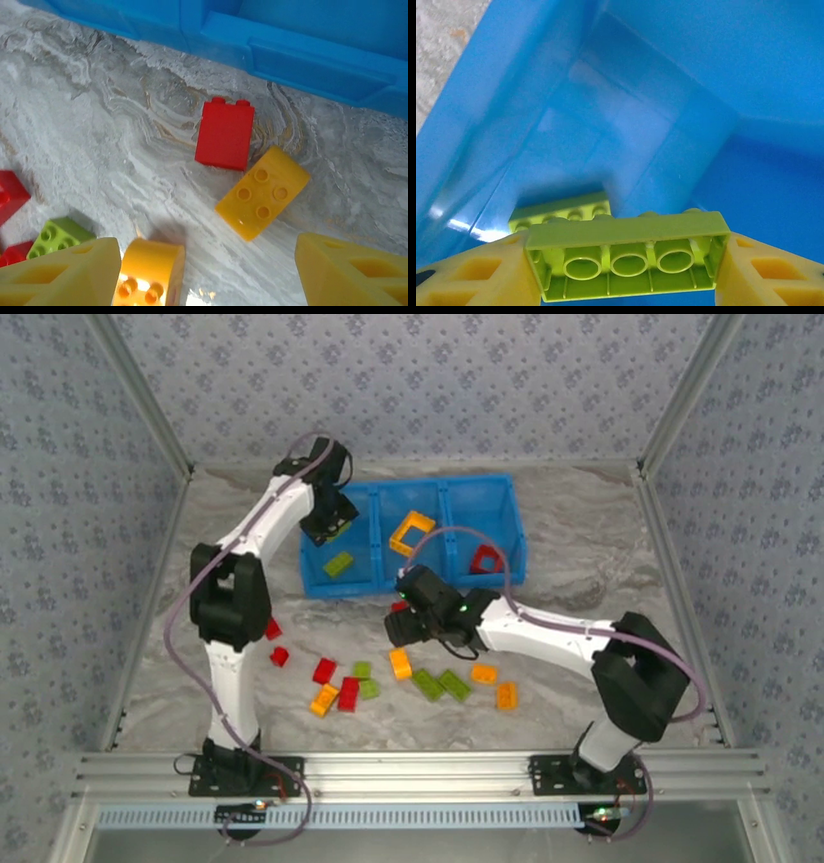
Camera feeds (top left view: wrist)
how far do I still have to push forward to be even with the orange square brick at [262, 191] About 6.1 cm, forward only.
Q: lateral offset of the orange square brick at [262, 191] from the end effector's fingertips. I'd say 3.5 cm right.
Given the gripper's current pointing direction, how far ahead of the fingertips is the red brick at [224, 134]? 7.2 cm along the approach axis.
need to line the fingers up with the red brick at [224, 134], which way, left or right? Easy: right.
